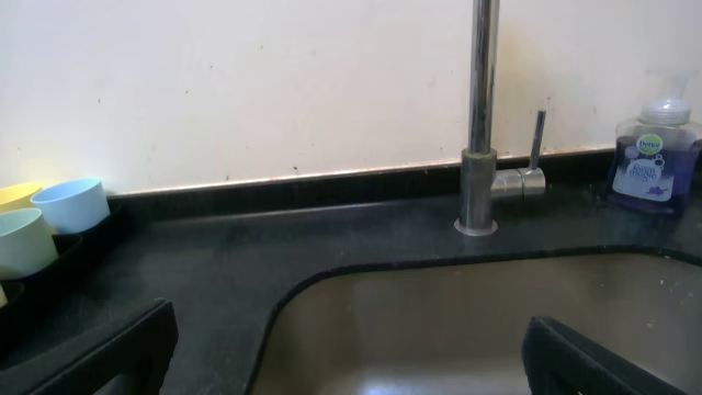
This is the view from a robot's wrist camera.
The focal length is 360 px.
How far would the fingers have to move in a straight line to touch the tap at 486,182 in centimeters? 33.9cm
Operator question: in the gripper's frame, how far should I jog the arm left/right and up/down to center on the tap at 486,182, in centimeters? 14.6cm to the right, 9.4cm down
